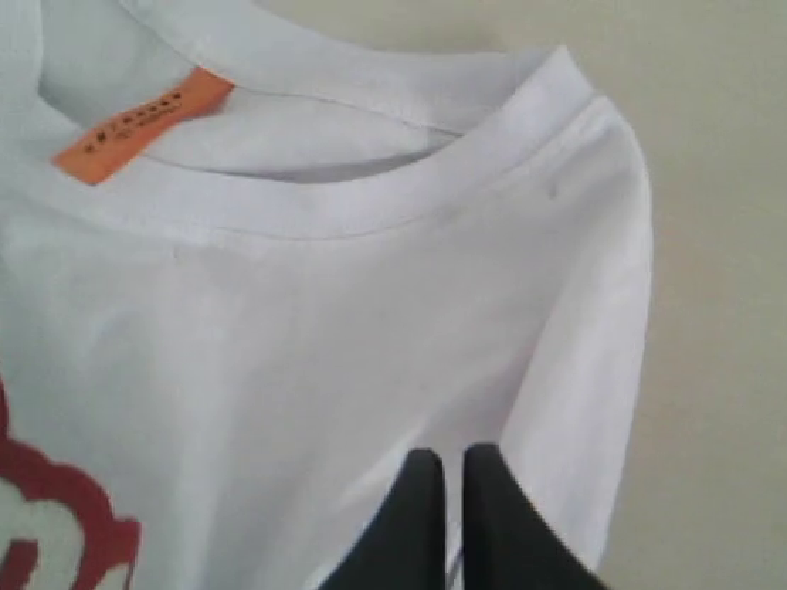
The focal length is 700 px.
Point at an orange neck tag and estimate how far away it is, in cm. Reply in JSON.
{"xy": [118, 141], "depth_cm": 21.8}
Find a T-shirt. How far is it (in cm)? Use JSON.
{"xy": [373, 261], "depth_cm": 21.1}
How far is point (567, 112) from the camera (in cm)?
20.5
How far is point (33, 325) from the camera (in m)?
0.218
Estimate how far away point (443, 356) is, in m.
0.202
